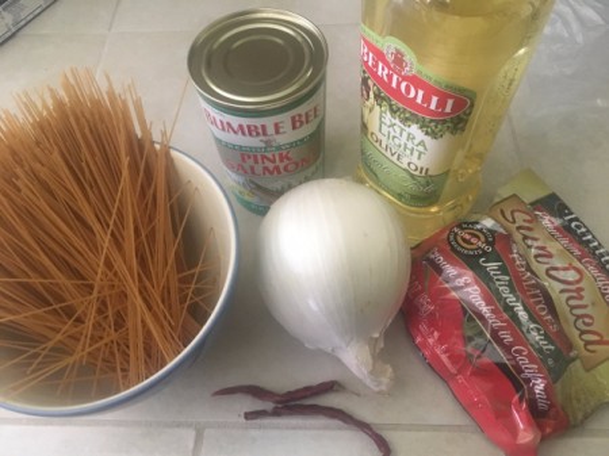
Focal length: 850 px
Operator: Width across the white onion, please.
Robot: ~7.8 centimeters
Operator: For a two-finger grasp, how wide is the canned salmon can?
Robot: ~6.8 centimeters
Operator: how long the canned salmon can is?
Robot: ~10.9 centimeters
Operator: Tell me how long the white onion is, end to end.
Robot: ~11.2 centimeters
